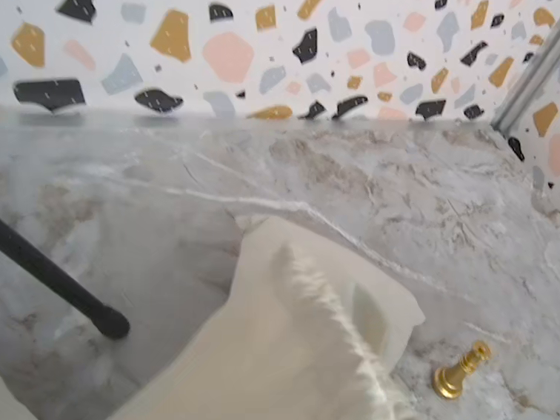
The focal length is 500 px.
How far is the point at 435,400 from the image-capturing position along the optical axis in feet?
1.421

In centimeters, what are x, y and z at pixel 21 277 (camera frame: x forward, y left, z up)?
(42.0, 18.7, -4.9)

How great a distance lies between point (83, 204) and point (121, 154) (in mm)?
70

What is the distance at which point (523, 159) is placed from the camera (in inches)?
32.20

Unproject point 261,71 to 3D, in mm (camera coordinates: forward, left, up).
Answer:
(615, 15, 152)

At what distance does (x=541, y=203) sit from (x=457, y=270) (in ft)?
0.797

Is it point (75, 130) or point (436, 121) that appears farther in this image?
point (436, 121)

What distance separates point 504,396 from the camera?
0.452 metres

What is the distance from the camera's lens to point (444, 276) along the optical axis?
0.538 m

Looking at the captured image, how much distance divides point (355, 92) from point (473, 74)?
0.680 feet

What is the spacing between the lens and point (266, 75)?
0.622 meters

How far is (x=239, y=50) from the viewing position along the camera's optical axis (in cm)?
58.7

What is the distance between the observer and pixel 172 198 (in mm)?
508

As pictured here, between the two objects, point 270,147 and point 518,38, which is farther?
point 518,38

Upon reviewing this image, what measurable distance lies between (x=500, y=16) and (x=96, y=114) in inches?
21.07

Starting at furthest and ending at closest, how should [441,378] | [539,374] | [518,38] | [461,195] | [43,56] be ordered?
[518,38], [461,195], [43,56], [539,374], [441,378]

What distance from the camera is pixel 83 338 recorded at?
0.399 m

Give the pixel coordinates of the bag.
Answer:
(214, 389)
